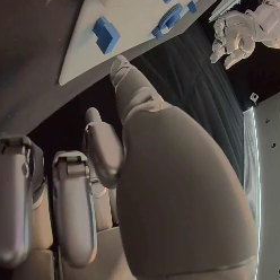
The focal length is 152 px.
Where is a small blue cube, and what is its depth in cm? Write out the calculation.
Position in the image: (104, 34)
Endpoints: (96, 41), (115, 27)
Apparent size = sqrt((115 - 96)^2 + (41 - 27)^2) = 24 px
True size: about 2.2 cm
Depth = focal length * true size / apparent size = 152 * 2.2 / 24 = 13.9 cm
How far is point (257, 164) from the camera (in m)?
1.70
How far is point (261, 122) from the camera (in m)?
2.14
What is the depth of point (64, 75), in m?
0.18
